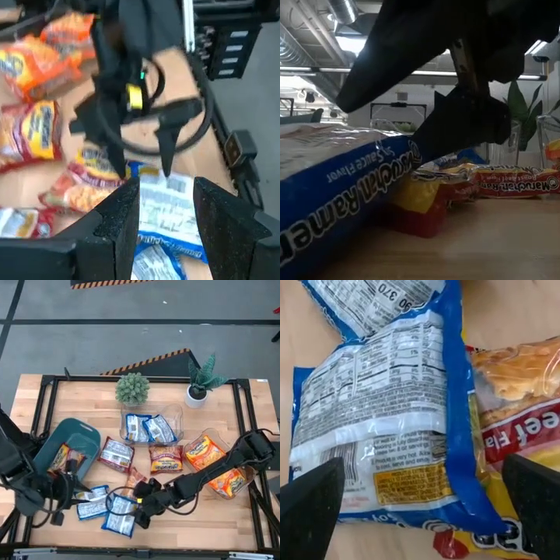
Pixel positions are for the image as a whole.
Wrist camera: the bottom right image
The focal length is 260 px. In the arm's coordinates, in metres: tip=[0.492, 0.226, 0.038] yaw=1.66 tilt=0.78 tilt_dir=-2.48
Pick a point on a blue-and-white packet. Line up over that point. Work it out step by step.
Blue-and-white packet: at (387, 433)
Going straight down, the gripper lands at: (429, 470)
Error right in the picture ≈ -0.015 m
Error up in the picture ≈ 0.015 m
Picture right, in the arm's axes = (cos(yaw), sin(yaw)) = (cos(1.66), sin(1.66)) = (-0.089, 0.996)
Picture up, in the arm's axes = (-sin(yaw), cos(yaw)) = (-0.996, -0.089)
Move = error right × picture right + error up × picture up = -0.015 × (-0.089, 0.996) + 0.015 × (-0.996, -0.089) = (-0.014, -0.016) m
New position = tip + move = (0.492, 0.226) + (-0.014, -0.016) = (0.478, 0.210) m
Distance to move = √((-0.014)² + (-0.016)²) = 0.021 m
Lined up before the move (within 0.02 m)? 0.021 ≥ 0.02, so no
